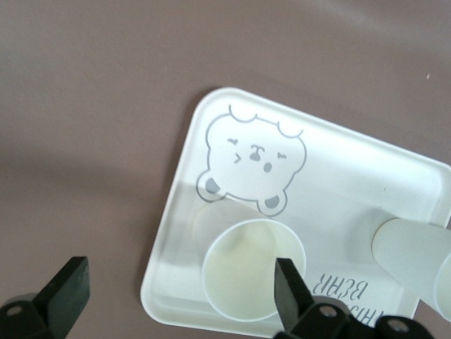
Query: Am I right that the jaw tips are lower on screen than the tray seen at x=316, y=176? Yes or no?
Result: yes
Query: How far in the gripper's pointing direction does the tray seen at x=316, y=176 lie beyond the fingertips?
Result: 15.0 cm
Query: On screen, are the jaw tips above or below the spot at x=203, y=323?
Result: above
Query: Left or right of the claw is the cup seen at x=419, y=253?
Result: right
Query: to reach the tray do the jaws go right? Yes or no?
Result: yes
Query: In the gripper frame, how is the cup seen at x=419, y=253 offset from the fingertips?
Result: right 20.4 cm, down 3.5 cm and forward 11.2 cm
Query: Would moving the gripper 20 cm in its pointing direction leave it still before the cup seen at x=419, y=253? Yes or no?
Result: no
